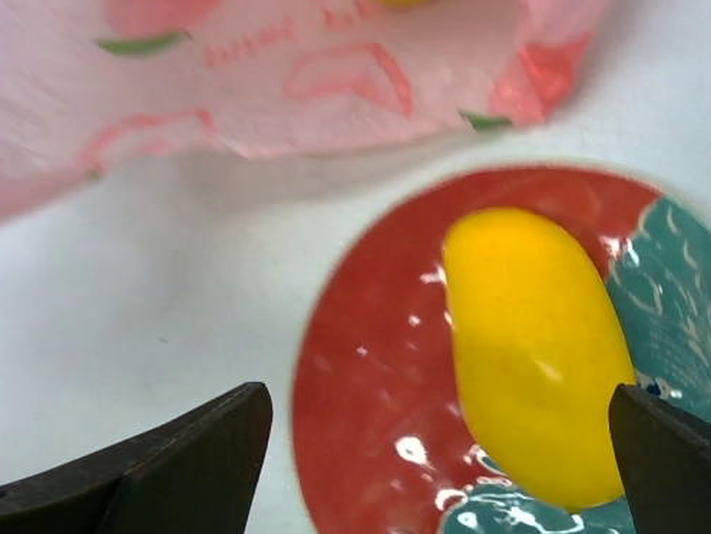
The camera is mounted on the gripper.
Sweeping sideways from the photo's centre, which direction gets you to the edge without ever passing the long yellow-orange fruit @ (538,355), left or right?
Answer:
Left.
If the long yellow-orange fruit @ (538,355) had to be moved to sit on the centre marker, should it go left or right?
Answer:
Left.
